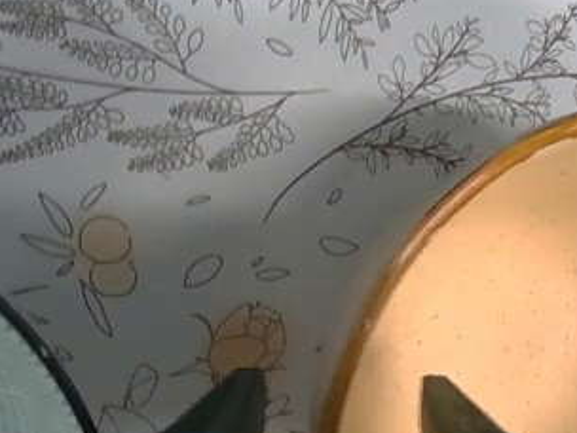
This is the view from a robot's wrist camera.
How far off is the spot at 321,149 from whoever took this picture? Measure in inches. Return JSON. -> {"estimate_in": 6.5}
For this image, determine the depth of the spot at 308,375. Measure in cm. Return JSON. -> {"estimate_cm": 17.1}
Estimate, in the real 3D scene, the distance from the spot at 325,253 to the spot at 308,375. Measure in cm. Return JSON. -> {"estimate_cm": 2.9}
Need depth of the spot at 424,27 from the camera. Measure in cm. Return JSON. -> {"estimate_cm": 16.6}
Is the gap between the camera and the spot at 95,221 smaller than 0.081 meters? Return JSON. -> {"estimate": false}
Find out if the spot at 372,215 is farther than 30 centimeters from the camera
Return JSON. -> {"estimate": false}
